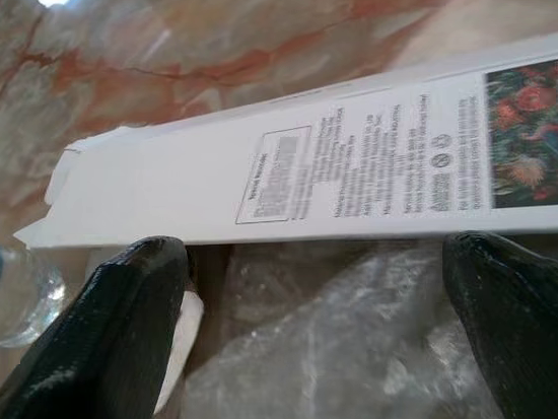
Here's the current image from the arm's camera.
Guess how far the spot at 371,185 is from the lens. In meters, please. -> Maybe 0.125 meters.
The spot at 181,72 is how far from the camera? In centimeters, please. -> The spot at 181,72 sits about 29.0 centimeters away.
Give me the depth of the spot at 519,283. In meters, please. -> Close to 0.071 meters.
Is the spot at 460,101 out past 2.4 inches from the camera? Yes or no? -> yes
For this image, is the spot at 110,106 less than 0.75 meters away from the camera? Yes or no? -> yes
